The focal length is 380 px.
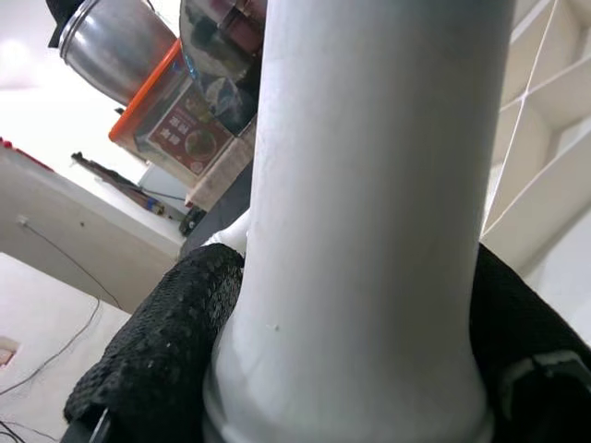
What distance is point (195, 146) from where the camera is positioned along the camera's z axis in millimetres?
1088

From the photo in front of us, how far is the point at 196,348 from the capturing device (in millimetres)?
60

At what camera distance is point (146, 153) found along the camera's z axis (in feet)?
3.579

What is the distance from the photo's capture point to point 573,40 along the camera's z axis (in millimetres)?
242

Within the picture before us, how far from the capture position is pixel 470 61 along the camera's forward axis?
5.9 cm

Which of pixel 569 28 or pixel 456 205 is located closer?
pixel 456 205

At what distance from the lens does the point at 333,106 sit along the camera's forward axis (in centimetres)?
5.7

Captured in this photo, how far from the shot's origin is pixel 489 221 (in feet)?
0.655

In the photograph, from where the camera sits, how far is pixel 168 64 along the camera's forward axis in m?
1.001

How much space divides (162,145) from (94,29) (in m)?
0.345

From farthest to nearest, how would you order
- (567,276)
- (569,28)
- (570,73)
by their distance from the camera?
(569,28)
(570,73)
(567,276)

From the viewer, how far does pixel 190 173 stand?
44.05 inches

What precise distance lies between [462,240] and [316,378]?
32 mm

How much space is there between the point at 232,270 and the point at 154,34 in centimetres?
115.3

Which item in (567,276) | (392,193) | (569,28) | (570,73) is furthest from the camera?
(569,28)

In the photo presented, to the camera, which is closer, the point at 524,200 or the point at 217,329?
the point at 217,329

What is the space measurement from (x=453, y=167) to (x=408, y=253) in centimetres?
1.6

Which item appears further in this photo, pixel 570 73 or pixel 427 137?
pixel 570 73

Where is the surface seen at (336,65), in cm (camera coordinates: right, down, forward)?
(0.6, -2.4, 5.7)

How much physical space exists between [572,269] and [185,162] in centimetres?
105.0

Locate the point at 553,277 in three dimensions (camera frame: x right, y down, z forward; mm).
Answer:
(126, 29, 181)

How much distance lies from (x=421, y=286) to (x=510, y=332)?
0.018 meters

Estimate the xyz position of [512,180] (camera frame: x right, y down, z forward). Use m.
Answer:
(0.119, -0.021, 0.206)
